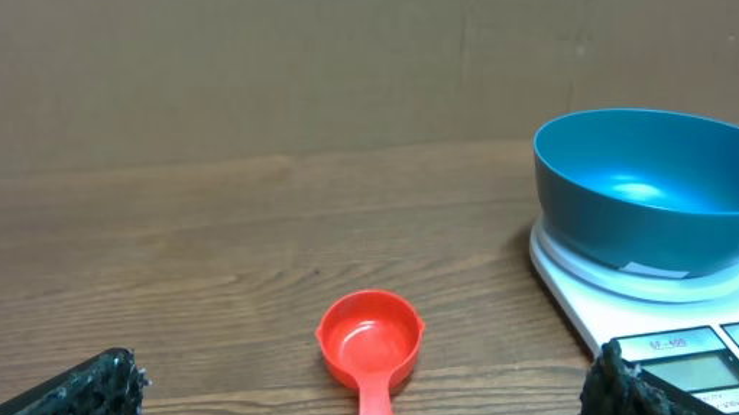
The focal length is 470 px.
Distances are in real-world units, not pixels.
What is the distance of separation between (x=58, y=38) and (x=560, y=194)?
551mm

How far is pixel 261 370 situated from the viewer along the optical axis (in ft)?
1.006

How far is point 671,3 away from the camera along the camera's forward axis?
1.821 feet

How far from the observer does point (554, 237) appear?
13.72 inches

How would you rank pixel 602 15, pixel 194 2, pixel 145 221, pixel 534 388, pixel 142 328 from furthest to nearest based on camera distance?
pixel 602 15
pixel 194 2
pixel 145 221
pixel 142 328
pixel 534 388

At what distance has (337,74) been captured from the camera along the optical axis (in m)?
0.568

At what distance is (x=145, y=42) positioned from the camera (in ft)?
1.747

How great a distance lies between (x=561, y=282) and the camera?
0.333 metres

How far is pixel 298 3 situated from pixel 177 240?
0.290m

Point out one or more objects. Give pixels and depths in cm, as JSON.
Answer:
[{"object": "orange-red scoop", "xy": [370, 346], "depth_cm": 31.3}, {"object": "blue bowl", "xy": [670, 185], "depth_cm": 38.6}, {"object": "white scale", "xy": [715, 346], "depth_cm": 27.9}]

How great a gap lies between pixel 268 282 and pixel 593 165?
292 mm

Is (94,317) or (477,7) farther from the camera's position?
(477,7)

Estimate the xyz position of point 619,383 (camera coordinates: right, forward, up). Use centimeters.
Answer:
(4.5, 8.4, -3.2)

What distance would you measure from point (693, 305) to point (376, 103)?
402 millimetres

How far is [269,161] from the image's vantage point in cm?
59.7

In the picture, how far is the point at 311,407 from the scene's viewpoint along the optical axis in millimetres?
281

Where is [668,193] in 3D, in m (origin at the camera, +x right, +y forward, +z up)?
(0.246, 0.384, 0.012)

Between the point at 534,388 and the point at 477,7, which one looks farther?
the point at 477,7
